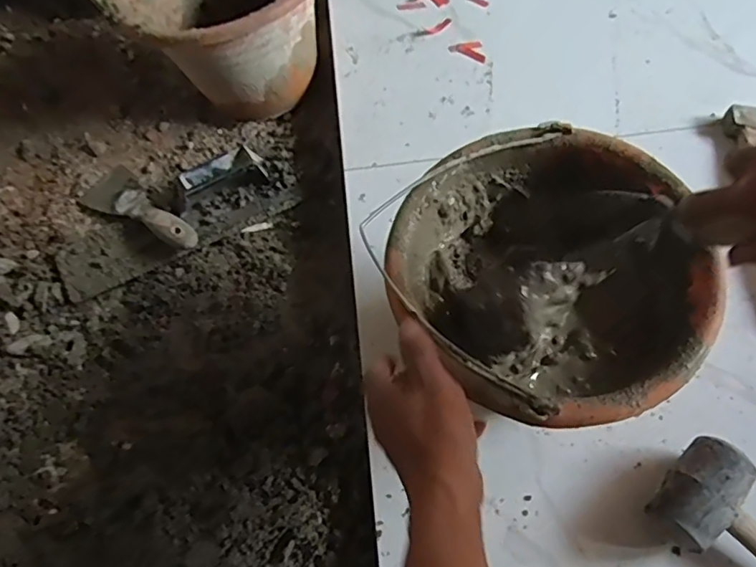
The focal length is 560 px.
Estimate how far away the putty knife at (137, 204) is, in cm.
68.3
